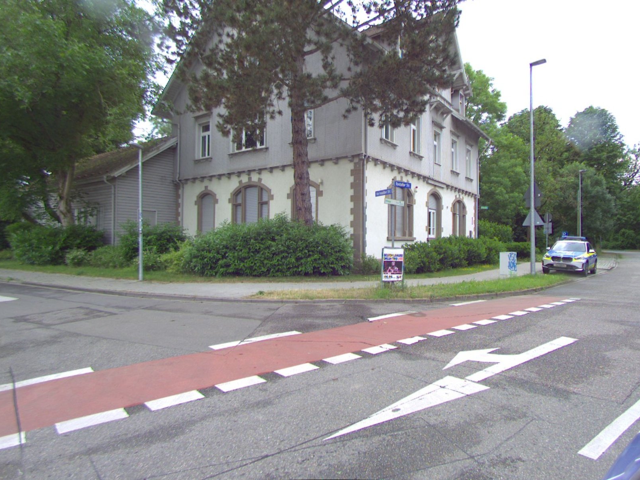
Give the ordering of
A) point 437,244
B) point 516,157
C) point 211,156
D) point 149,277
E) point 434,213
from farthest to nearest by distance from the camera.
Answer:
1. point 516,157
2. point 434,213
3. point 211,156
4. point 437,244
5. point 149,277

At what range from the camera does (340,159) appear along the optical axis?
16811 millimetres

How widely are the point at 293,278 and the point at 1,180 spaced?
55.9 feet

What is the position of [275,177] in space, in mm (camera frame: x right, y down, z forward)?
(-2160, -2909, 19162)

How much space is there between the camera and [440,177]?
22763 millimetres

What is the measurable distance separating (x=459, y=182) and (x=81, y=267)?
70.7 ft

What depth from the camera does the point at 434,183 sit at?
22.5 meters

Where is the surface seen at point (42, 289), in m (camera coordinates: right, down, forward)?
(-8.56, 1.48, 12.58)

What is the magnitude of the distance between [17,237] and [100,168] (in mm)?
5441

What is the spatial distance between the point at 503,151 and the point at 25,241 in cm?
4725

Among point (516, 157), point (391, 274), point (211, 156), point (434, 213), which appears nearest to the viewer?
point (391, 274)

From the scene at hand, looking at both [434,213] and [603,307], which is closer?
[603,307]

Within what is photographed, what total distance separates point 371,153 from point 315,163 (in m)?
2.63

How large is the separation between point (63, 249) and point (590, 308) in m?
22.2

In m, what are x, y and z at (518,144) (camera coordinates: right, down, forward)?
(22.04, -10.21, 43.23)

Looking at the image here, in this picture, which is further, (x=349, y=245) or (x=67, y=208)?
(x=67, y=208)

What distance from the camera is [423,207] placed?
2123cm

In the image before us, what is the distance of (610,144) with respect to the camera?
5322cm

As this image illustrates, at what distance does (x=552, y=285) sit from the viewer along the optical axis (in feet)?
44.5

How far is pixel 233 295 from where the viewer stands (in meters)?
10.4

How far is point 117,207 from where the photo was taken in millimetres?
21564

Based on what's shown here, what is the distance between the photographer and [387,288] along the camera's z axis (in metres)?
10.4

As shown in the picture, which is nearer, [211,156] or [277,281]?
[277,281]
